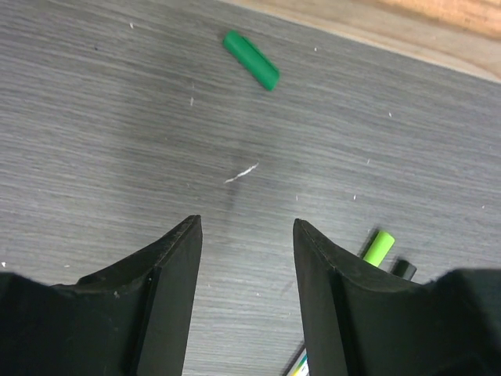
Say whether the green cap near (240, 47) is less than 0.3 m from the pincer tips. Yes.
